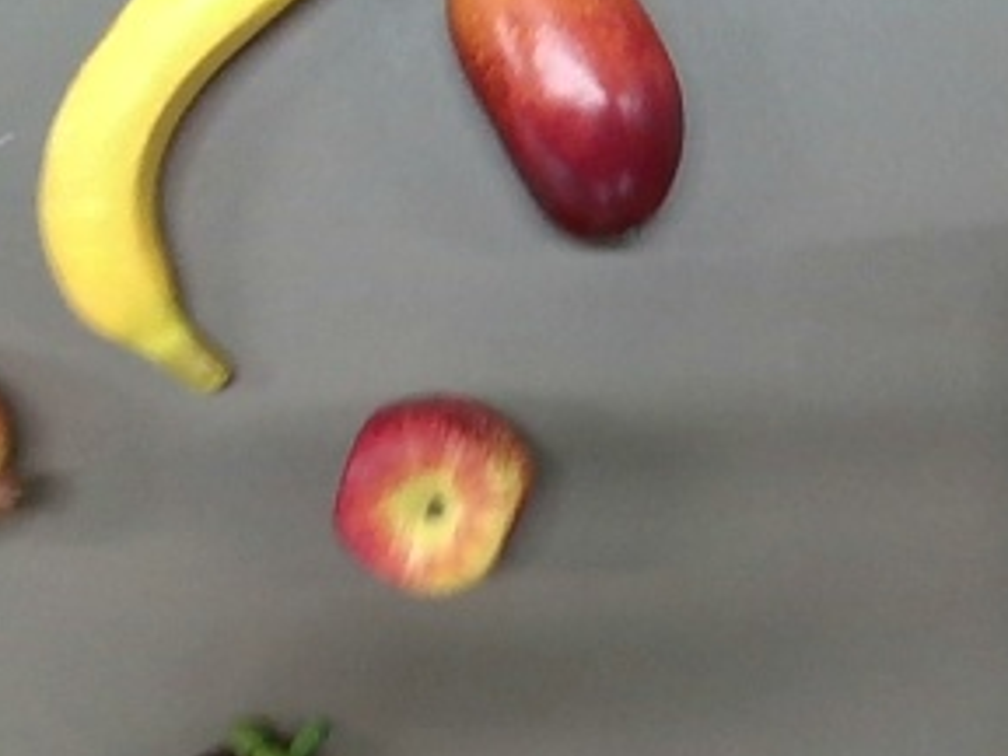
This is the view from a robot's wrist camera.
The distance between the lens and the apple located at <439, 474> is 46.6 centimeters.
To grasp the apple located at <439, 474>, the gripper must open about 6.0 centimeters.
